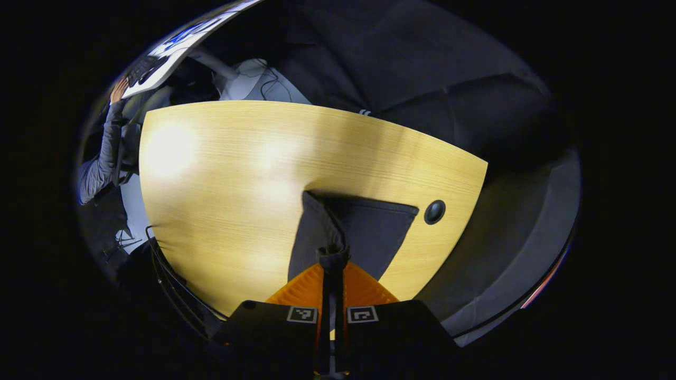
What distance is the jeans seen at 364,232 from the camera at?
1. 119.7 centimetres 2. 24.8 centimetres 3. 11.3 centimetres 4. 54.5 centimetres
Answer: 2
What's the camera depth reading for point 456,123?
1. 20.0 centimetres 2. 11.1 centimetres 3. 36.1 centimetres
Answer: 3
distance camera the wooden table seen at 222,174
1. 37.2 centimetres 2. 8.8 centimetres 3. 18.1 centimetres 4. 76.5 centimetres
Answer: 3
I'd like the distance from the camera to point 397,302.
1. 13.7 centimetres 2. 28.9 centimetres 3. 6.5 centimetres
Answer: 3
